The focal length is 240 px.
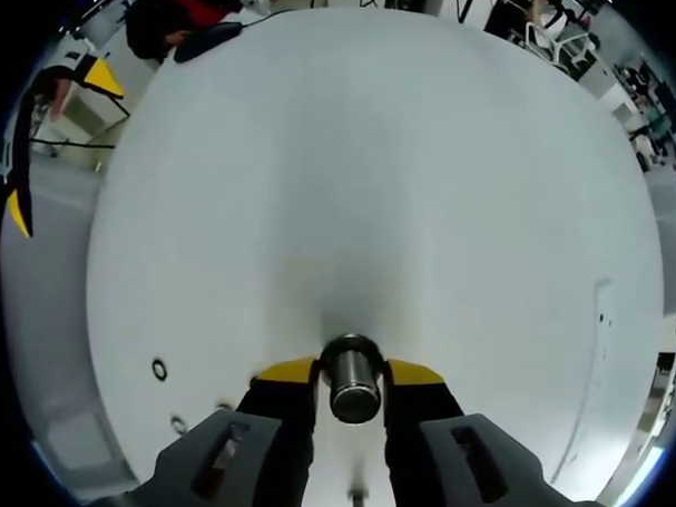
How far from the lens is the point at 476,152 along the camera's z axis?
161 mm

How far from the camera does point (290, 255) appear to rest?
0.15 m

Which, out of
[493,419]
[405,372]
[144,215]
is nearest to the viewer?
[405,372]

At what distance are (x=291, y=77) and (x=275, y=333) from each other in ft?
0.74

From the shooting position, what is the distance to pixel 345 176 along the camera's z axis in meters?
0.16

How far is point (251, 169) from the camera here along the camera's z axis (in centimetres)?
16.1

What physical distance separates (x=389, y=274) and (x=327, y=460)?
142mm

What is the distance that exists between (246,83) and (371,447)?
33.5 centimetres

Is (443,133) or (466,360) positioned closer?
(466,360)

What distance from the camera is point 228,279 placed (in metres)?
0.15

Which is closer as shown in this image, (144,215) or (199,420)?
(199,420)

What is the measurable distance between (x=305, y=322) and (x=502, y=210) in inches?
6.63

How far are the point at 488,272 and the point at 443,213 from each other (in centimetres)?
5.3

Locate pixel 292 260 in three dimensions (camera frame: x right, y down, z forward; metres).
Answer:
(-0.029, 0.004, 0.148)

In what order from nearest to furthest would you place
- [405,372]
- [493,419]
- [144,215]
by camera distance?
[405,372] → [493,419] → [144,215]

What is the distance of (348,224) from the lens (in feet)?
0.50

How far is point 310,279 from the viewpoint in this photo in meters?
0.14

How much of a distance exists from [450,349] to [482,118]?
0.21 m

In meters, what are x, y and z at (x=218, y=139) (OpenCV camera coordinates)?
(-0.102, -0.098, 0.168)

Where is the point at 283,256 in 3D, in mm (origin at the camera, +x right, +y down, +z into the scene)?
(-35, 2, 148)

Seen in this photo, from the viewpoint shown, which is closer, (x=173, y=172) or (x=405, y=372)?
(x=405, y=372)

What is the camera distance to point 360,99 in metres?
0.17

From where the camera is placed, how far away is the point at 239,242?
15.1cm
